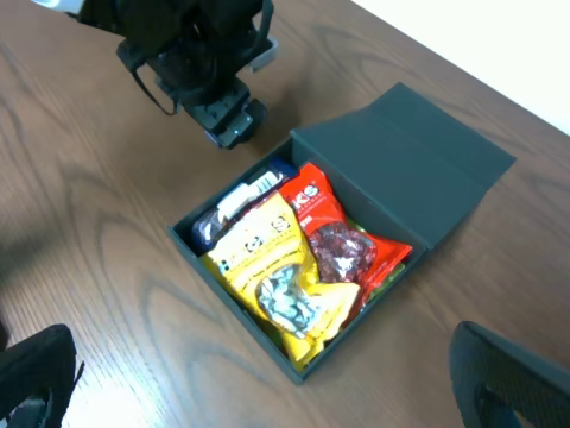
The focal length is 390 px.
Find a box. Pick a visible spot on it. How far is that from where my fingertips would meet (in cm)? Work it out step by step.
Where the fingertips would meet: at (255, 353), depth ≈ 9.5 cm
Box: at (411, 167), depth ≈ 48.3 cm
Ahead = object depth - fingertip depth = 48.3 - 9.5 = 38.8 cm
Right of the fingertips ≈ 19.5 cm
Down from the fingertips ≈ -9.1 cm
Straight-line distance = sqrt(ahead^2 + right^2 + down^2) = sqrt(38.8^2 + 19.5^2 + (-9.1)^2) = 44.4 cm
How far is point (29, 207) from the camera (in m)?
0.513
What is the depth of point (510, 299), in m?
0.435
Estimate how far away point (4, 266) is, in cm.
47.4
